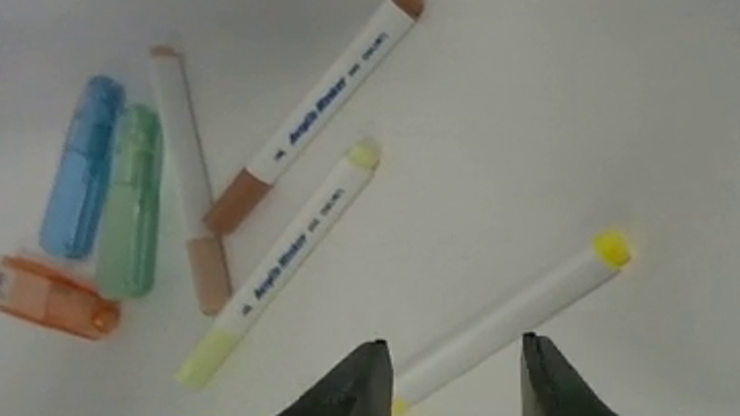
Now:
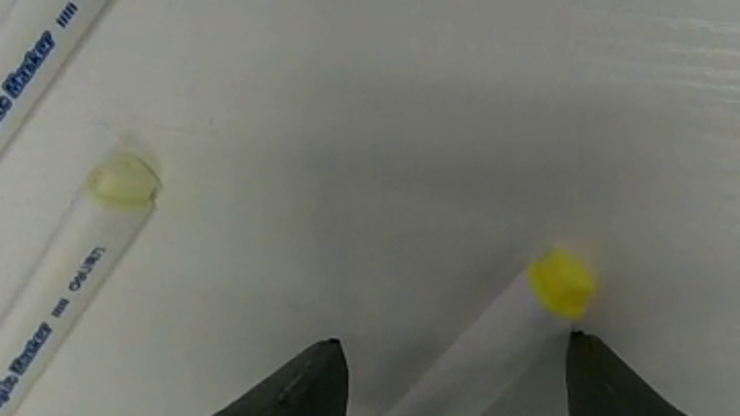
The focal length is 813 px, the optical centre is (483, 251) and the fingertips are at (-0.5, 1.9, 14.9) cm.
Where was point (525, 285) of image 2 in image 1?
[587, 248]
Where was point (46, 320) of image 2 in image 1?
[304, 233]
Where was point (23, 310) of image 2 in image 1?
[293, 227]
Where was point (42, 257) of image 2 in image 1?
[311, 194]
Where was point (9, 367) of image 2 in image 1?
[277, 261]
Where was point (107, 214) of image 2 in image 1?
[350, 169]
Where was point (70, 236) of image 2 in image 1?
[328, 182]
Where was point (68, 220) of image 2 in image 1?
[329, 172]
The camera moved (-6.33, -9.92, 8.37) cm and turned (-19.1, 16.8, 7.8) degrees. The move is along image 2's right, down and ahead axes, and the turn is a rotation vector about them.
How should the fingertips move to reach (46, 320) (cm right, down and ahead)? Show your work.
Same point in image 1: (304, 233)
Lens distortion: small
With the camera's turn undone = (304, 233) rotated by (19.1, -16.8, -7.8) degrees = (-17, -24)
Shift in y = -24 − 320 = -344 px
Pixels from centre = -24 − 251 = -275 px
Depth = (focal length × move down − pixels from centre × move ahead) ÷ shift = (813 × (-9.92) − (-275) × 8.37) ÷ (-344) = (-8064.96 − (-2301.75)) ÷ (-344) = -5763.21 ÷ (-344) = 16.8 cm
Right of the camera = (x − centre x) × depth ÷ focal length = (46 − 483) × 16.8 ÷ 813 = -9.0 cm
Down from the camera = (y − centre y) × depth ÷ focal length = (320 − 251) × 16.8 ÷ 813 = 1.4 cm
From the fingertips = (right, down, depth) − fingertips = (-9.0, 1.4, 16.8) − (-0.5, 1.9, 14.9) = (-8.5, -0.5, 1.9) cm
Between the fingers? no
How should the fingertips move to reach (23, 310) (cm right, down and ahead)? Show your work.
Same point in image 1: (293, 227)
Lens distortion: small
With the camera's turn undone = (293, 227) rotated by (19.1, -16.8, -7.8) degrees = (-34, -30)
Shift in y = -30 − 310 = -340 px
Pixels from centre = -30 − 251 = -281 px
Depth = (focal length × move down − pixels from centre × move ahead) ÷ shift = (813 × (-9.92) − (-281) × 8.37) ÷ (-340) = (-8064.96 − (-2351.97)) ÷ (-340) = -5712.99 ÷ (-340) = 16.8 cm
Right of the camera = (x − centre x) × depth ÷ focal length = (23 − 483) × 16.8 ÷ 813 = -9.5 cm
Down from the camera = (y − centre y) × depth ÷ focal length = (310 − 251) × 16.8 ÷ 813 = 1.2 cm
From the fingertips = (right, down, depth) − fingertips = (-9.5, 1.2, 16.8) − (-0.5, 1.9, 14.9) = (-9.0, -0.7, 1.9) cm
Between the fingers? no
